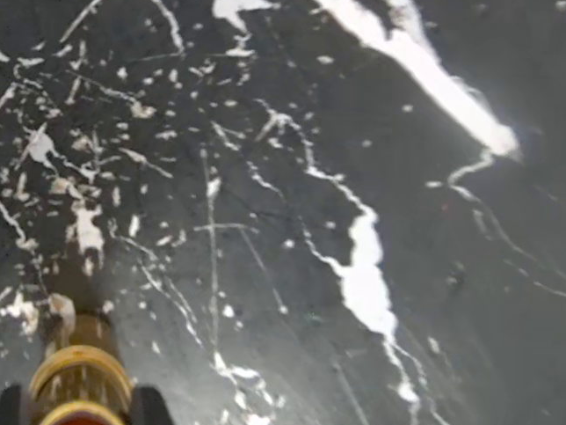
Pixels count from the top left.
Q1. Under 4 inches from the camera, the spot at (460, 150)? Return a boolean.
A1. False

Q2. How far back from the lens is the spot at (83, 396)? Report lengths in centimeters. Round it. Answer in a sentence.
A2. In this image, the depth of the spot at (83, 396) is roughly 10 centimeters.

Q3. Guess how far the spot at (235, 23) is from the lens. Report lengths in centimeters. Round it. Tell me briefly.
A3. The spot at (235, 23) sits 14 centimeters from the camera.

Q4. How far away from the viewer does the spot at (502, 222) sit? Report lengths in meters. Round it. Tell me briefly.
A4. The spot at (502, 222) sits 0.17 meters from the camera.

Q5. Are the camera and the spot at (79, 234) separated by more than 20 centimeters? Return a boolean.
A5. False

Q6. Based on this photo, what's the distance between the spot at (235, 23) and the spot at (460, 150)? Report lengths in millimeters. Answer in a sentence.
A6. From the spot at (235, 23) to the spot at (460, 150) it is 62 millimeters.

